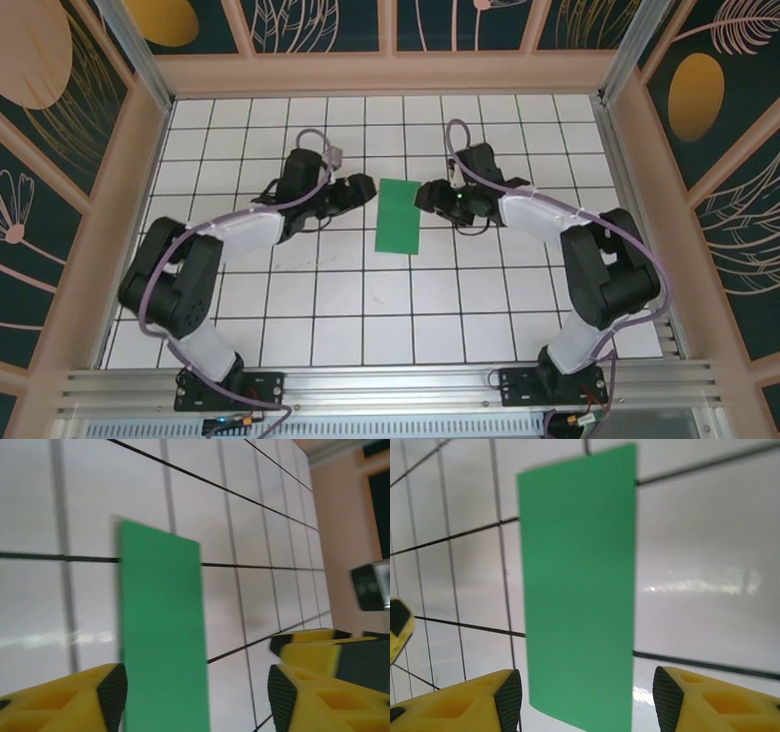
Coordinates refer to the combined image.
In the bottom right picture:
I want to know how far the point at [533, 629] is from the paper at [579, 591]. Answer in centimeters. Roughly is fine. 6 centimeters
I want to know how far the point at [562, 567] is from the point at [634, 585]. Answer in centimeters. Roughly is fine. 6 centimeters
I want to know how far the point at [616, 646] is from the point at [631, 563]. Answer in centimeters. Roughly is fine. 5 centimeters
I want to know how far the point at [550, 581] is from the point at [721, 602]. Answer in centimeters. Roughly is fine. 12 centimeters
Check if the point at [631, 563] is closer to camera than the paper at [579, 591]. yep
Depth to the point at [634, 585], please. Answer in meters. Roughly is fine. 0.15 meters
